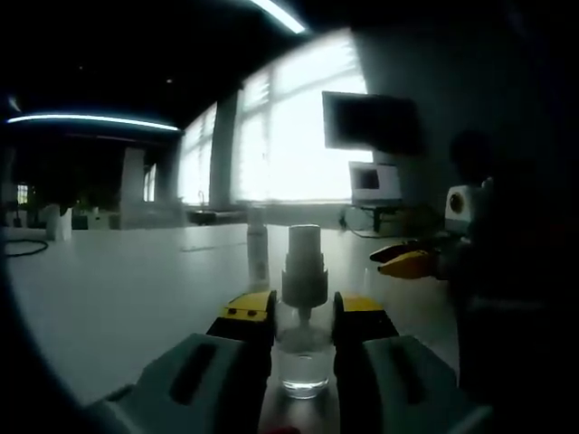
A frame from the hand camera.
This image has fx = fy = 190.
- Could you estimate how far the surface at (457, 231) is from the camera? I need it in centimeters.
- about 18.0 cm
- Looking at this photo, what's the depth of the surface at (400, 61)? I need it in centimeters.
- about 100.1 cm
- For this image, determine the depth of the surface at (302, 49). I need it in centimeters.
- about 169.4 cm
